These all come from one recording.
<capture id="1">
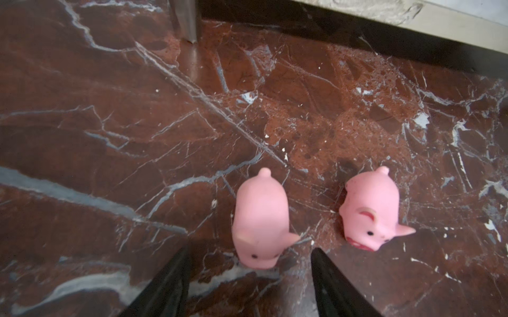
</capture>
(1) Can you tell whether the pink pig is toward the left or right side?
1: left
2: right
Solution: 2
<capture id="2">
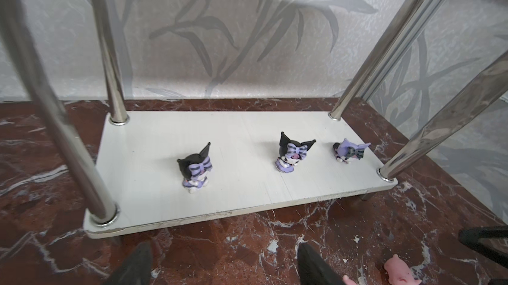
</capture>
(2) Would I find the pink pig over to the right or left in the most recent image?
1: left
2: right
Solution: 2
